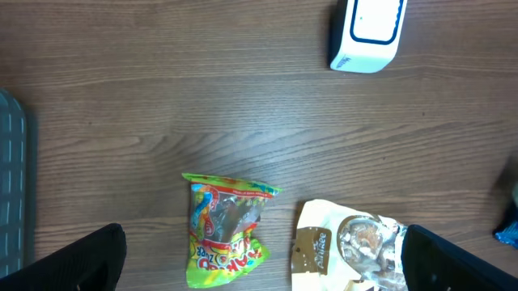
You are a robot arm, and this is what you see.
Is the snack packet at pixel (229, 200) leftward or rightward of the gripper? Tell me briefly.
Left, as far as I can tell.

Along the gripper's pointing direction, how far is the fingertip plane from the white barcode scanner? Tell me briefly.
Estimated 34.7 cm.

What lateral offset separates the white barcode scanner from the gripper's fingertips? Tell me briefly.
15.4 cm to the right, more or less.

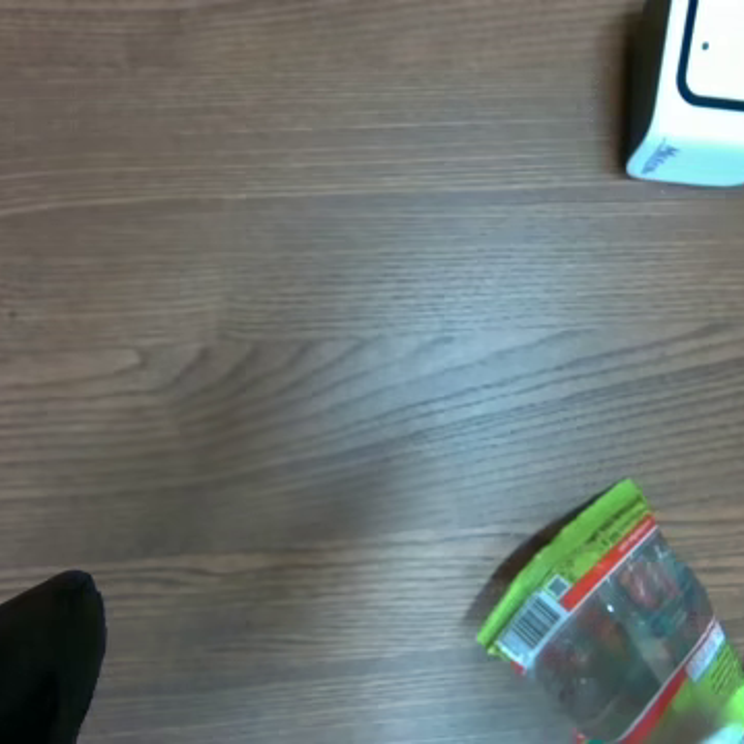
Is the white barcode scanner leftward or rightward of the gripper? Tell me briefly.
Right, as far as I can tell.

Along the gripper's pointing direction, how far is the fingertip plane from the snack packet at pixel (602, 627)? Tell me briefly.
Estimated 19.6 cm.

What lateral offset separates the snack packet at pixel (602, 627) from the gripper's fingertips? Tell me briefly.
8.4 cm to the right, more or less.

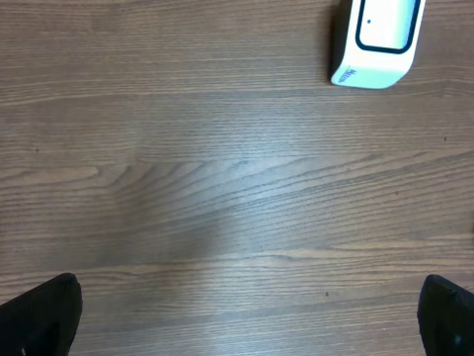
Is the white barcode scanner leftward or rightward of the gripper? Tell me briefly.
Right, as far as I can tell.

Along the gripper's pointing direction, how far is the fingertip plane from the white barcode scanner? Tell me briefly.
Estimated 34.6 cm.

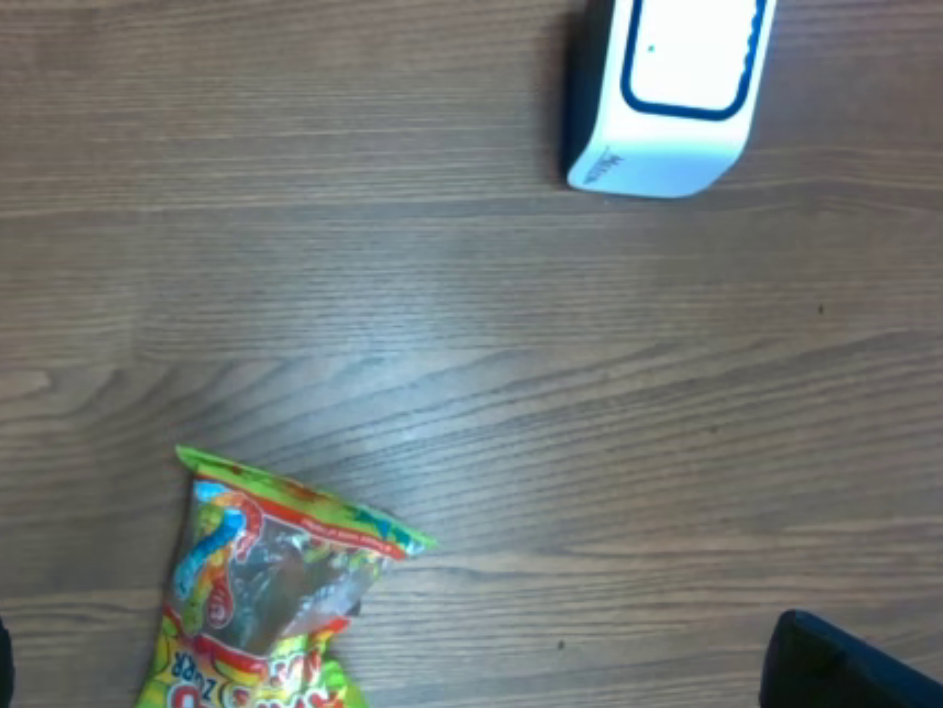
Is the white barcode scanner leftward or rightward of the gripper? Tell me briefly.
Right, as far as I can tell.

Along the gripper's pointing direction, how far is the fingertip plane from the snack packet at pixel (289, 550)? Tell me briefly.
Estimated 22.6 cm.

